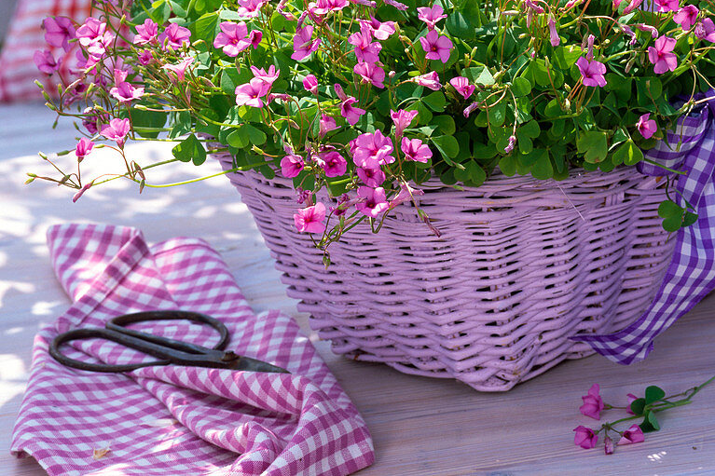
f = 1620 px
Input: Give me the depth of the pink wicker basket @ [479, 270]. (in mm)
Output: around 1038 millimeters
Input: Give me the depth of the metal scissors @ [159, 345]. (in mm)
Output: around 1145 millimeters
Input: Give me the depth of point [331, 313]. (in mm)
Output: around 1115 millimeters
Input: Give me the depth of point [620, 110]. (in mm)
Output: around 1024 millimeters
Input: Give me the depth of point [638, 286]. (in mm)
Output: around 1126 millimeters
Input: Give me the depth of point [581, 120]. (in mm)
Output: around 979 millimeters
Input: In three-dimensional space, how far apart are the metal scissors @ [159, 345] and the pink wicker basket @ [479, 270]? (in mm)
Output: around 260 millimeters
